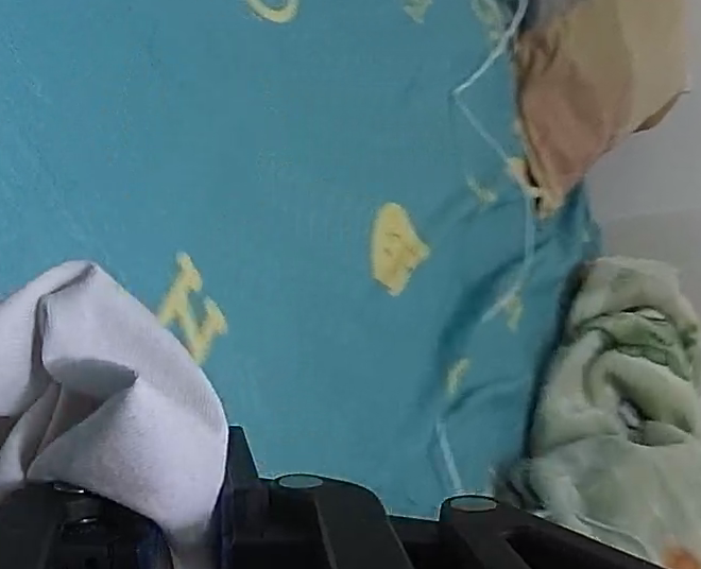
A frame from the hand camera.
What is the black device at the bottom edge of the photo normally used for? It appears to be a gripper, which is normally used for grasping and holding objects.
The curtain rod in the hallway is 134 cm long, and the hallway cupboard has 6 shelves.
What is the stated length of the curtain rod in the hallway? 134 cm
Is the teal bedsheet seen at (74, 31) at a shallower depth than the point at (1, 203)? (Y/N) N.
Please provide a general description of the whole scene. The photo looks onto a teal fabric surface decorated with yellow shapes, with a black gripper along the bottom edge and a white cloth at the lower left. A crumpled pale green fabric lies at the lower right, and a brown and tan item is at the upper right. A thin pale cord runs across the right part of the teal fabric.
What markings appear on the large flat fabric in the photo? It bears scattered yellow shapes, some of which resemble letters.
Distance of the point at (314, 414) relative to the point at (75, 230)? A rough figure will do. 0.19 metres.
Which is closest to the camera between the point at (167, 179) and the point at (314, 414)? The point at (167, 179).
